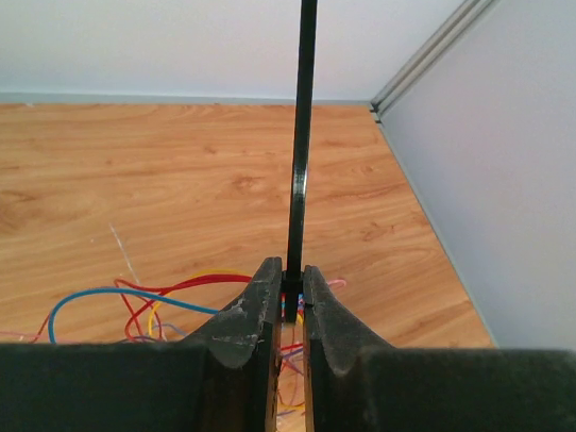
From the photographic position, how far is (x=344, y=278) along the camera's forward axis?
2.111ft

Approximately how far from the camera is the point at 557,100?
66.2cm

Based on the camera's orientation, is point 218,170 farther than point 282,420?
Yes

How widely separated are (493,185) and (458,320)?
25.8cm

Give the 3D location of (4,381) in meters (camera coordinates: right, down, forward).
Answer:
(-0.022, 0.013, 0.032)

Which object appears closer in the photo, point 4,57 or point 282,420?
point 282,420

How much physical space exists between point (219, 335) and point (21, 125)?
1.817 ft

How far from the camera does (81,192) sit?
0.51m

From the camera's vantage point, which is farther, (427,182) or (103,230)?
(427,182)

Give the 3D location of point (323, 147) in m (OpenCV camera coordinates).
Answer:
(0.065, -0.125, 0.763)

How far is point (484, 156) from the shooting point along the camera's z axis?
77.4 cm

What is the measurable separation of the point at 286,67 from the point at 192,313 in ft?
1.45

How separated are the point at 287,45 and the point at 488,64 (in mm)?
371

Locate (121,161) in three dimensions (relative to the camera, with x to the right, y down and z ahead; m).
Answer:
(-0.223, -0.073, 0.557)

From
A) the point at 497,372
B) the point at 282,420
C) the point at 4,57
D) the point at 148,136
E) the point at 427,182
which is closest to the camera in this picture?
the point at 497,372

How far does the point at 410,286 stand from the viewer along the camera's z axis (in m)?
0.70

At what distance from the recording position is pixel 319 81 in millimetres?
789

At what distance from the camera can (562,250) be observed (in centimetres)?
68.5

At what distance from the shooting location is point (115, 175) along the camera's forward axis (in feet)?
1.78

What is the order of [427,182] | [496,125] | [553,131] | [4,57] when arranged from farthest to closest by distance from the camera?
[427,182] > [496,125] > [553,131] > [4,57]

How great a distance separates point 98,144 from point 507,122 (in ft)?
2.20

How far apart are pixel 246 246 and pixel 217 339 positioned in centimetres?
50.9

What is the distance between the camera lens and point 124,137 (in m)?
0.58
